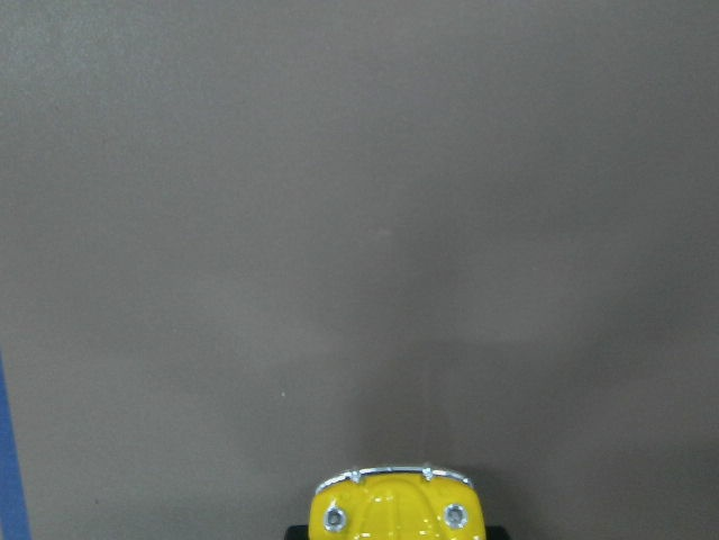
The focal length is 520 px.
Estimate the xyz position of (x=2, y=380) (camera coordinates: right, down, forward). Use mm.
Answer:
(-124, 38, 180)

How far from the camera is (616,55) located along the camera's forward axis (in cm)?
16.3

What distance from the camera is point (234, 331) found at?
17.5 cm

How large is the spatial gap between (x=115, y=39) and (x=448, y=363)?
0.498 ft

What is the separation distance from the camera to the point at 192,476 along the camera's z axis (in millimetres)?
179

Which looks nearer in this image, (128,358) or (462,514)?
(462,514)

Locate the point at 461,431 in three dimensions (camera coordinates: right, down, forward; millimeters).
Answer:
(34, 53, 174)

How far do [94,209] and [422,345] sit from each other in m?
0.118

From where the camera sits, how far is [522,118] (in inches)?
6.52

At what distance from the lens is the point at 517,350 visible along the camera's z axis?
17.1cm

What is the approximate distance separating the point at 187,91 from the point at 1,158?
67 millimetres

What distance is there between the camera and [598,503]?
0.174 m

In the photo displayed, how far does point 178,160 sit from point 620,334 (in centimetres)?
15.5

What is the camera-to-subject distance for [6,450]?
0.182m

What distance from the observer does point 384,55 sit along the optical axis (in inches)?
6.52

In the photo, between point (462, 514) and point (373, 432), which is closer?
point (462, 514)

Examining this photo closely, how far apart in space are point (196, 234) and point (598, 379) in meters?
0.141

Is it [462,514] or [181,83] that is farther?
[181,83]

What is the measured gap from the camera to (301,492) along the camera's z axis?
0.178 m

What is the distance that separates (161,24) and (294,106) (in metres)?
0.051

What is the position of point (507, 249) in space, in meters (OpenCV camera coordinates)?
(0.048, -0.007, 0.169)
